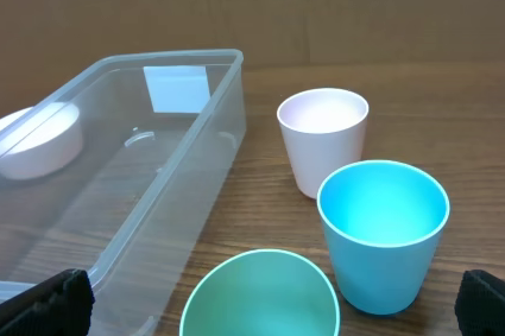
In the comparison of the green cup and the container at x=103, y=217, the gripper's nearest is the green cup.
